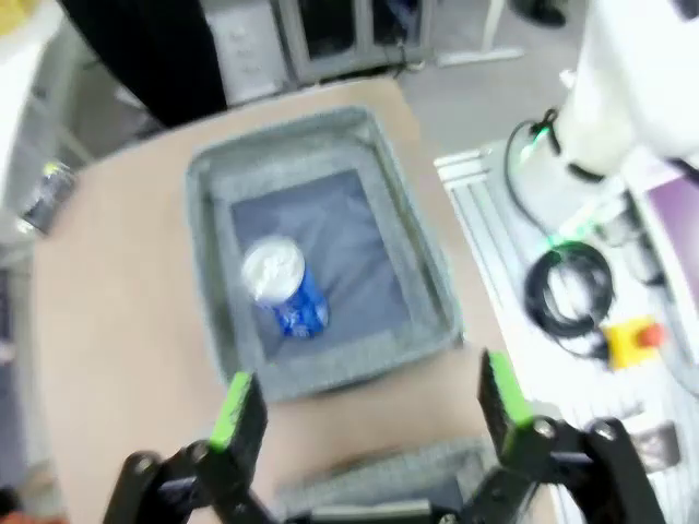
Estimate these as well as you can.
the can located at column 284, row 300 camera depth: 0.300 m
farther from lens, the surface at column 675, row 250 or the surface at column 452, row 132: the surface at column 452, row 132
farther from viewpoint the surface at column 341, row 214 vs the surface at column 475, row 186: the surface at column 475, row 186
